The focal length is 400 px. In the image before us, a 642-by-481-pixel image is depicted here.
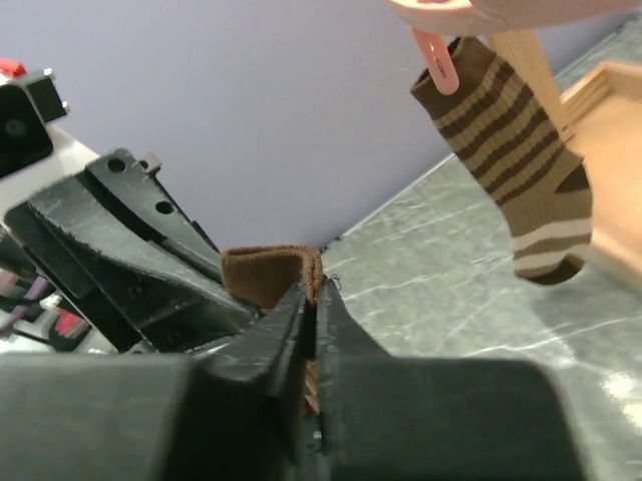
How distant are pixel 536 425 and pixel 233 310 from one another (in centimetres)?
13.5

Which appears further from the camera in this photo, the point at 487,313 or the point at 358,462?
the point at 487,313

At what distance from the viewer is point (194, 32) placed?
539 mm

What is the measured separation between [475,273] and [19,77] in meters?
0.518

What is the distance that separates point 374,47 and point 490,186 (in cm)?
38.0

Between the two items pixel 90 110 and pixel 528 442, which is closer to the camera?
pixel 528 442

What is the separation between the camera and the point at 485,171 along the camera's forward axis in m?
0.320

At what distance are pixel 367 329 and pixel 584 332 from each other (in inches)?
11.20

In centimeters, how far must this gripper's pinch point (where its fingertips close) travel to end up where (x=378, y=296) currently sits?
48.9

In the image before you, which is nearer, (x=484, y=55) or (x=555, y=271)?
(x=484, y=55)

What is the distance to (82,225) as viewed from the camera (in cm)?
17.3

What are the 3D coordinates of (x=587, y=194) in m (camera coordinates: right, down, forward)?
(0.222, -0.038, 0.335)

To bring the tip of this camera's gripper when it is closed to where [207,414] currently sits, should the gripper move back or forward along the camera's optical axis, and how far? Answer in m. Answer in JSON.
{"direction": "back", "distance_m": 0.113}

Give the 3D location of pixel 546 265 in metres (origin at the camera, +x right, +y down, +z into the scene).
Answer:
(0.212, 0.026, 0.381)

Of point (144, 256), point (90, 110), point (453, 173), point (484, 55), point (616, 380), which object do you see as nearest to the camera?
point (144, 256)

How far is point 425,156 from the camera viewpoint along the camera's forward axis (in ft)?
2.438

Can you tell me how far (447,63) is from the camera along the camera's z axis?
0.260m

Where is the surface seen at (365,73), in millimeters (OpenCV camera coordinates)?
(59, -264, 627)

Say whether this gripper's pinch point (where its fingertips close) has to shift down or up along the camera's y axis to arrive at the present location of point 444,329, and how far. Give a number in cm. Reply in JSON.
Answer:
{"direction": "down", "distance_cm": 10.3}

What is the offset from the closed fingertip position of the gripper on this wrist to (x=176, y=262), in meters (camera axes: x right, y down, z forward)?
(-0.059, -0.009, 0.018)

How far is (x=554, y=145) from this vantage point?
0.311 m

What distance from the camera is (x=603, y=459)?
35.8cm

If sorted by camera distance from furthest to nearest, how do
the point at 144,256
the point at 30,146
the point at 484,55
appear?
the point at 484,55
the point at 30,146
the point at 144,256

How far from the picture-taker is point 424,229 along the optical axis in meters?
0.647

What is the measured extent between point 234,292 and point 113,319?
8.5cm

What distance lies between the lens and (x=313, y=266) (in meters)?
0.140

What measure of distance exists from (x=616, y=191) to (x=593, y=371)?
0.229m
